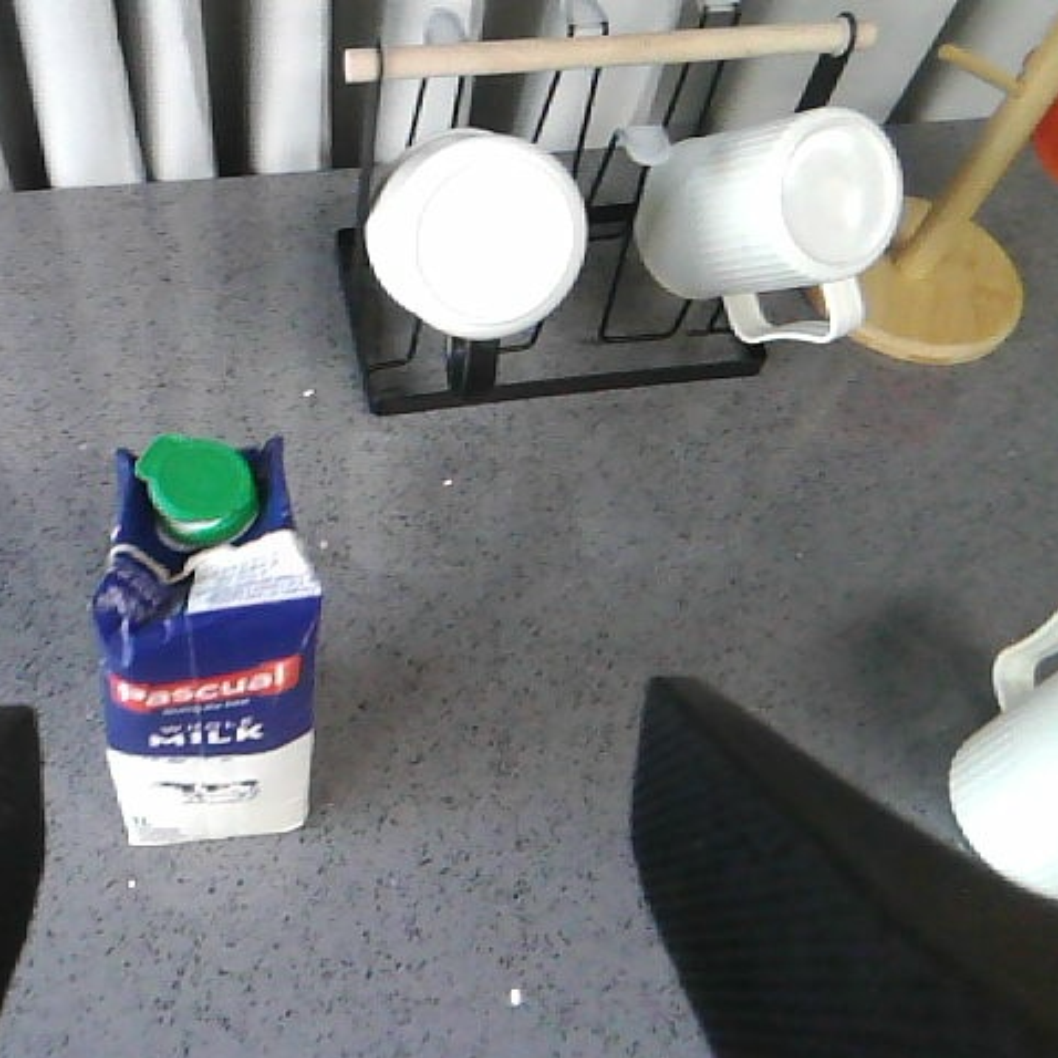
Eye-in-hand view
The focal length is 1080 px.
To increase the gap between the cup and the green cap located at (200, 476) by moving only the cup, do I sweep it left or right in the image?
right
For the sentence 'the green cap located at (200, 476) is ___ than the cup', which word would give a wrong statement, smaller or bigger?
bigger
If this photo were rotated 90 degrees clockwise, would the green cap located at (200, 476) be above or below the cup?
above
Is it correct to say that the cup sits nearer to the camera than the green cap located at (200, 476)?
no
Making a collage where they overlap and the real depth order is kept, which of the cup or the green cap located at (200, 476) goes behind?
the cup
